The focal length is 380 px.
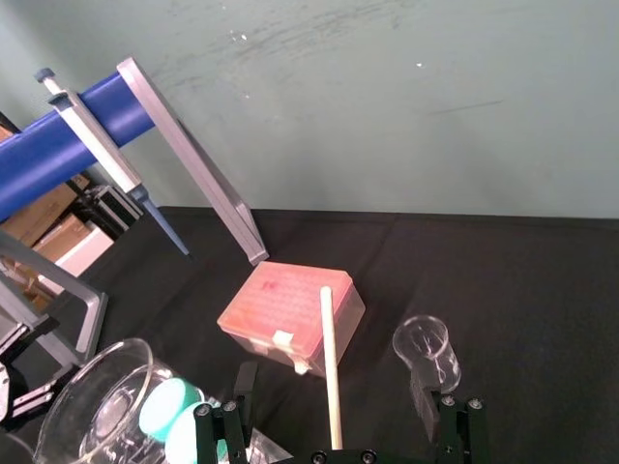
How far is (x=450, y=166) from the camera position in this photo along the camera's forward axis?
0.708 metres

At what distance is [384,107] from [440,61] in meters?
0.133

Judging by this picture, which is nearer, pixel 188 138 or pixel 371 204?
pixel 188 138

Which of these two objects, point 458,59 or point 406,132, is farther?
point 406,132

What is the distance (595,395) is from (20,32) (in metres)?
1.557

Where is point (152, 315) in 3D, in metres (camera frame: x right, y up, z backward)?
(-0.228, -0.110, -0.538)

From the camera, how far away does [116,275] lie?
68.7cm

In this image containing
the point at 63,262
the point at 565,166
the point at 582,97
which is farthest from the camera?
the point at 63,262

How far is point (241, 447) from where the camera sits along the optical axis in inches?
5.53

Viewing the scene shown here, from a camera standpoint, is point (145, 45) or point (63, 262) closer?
point (145, 45)

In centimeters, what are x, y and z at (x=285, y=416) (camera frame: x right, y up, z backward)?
(-2.4, -15.4, -32.9)

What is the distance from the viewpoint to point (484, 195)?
717mm

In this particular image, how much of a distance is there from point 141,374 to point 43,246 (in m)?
1.590

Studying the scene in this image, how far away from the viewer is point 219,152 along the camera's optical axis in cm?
106.1

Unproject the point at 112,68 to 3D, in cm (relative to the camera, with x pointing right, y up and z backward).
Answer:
(-54.5, 46.3, -102.6)

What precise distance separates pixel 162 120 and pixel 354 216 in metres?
0.257

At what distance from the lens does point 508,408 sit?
25.7 cm

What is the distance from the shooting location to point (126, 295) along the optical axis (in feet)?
2.019

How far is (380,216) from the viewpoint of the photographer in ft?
1.536

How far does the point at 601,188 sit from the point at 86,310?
85.5 centimetres

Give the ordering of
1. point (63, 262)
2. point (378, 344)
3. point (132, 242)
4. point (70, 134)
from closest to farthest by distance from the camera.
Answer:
point (378, 344) < point (70, 134) < point (132, 242) < point (63, 262)

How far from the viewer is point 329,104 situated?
745 millimetres
